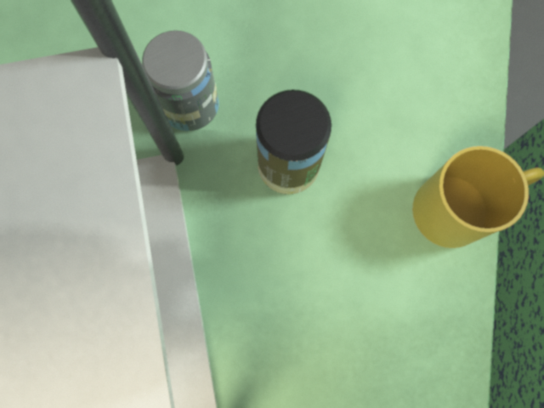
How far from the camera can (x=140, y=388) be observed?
30.8 centimetres

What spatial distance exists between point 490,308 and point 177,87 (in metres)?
0.377

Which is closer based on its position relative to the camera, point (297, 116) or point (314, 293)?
point (297, 116)

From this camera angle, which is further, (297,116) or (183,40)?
(183,40)

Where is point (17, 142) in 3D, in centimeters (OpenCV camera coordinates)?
(-16.0, -3.9, 34.1)

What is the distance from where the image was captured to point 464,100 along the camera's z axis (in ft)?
1.978

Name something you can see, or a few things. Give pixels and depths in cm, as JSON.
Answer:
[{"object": "jar", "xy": [182, 79], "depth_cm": 49.1}]

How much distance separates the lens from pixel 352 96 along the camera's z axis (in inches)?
23.74

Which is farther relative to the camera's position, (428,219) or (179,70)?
(428,219)

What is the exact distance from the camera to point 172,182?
1.856 feet

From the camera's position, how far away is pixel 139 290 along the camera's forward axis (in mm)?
320

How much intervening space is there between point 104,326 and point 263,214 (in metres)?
0.277

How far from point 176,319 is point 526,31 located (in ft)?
4.474

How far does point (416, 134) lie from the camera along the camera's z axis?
59.3cm

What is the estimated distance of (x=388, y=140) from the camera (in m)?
0.591

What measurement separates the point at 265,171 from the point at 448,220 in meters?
0.176

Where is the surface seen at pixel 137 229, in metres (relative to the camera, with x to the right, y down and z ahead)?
(-0.082, 0.016, 0.329)

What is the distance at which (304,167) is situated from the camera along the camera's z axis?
19.15 inches
